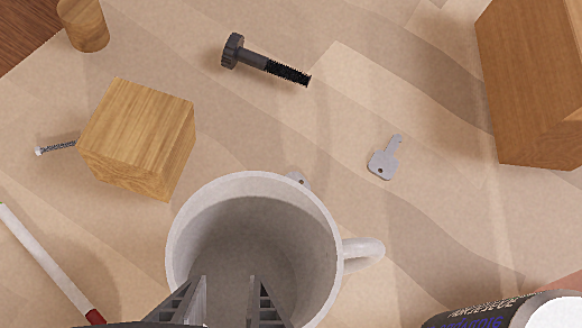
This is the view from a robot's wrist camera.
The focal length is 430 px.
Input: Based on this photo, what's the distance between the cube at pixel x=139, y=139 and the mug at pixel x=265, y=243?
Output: About 109 mm, straight-line.
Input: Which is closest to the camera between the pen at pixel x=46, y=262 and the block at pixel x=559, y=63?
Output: The nearer one is the pen.
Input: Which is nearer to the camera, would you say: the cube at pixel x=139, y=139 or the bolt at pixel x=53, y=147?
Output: It's the cube.
